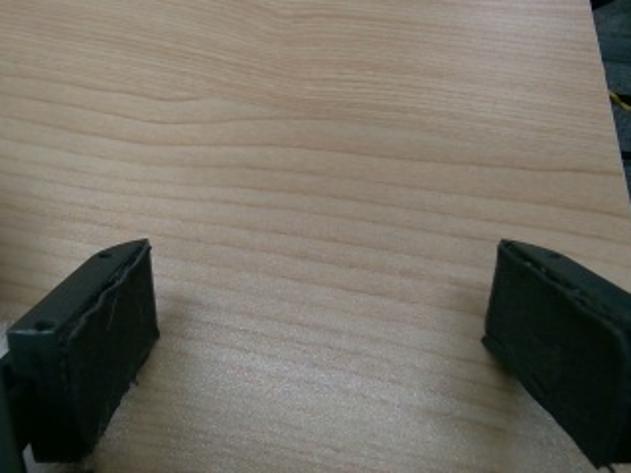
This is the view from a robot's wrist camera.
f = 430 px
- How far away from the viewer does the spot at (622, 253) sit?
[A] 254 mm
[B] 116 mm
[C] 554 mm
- B
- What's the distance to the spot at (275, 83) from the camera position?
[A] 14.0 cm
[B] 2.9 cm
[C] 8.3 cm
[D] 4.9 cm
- A
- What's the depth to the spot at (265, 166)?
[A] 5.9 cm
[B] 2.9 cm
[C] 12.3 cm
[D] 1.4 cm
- C
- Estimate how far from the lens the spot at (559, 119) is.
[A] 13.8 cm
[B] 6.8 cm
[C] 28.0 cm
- A
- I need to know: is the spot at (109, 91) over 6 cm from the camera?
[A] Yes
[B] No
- A
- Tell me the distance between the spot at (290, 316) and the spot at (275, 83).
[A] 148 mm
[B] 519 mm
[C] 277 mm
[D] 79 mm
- D
